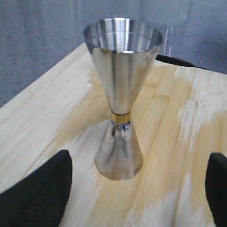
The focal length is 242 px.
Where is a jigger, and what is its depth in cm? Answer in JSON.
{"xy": [120, 99], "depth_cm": 15.3}
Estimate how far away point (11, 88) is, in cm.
30.1
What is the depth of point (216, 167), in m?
0.103
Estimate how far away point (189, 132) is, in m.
0.246
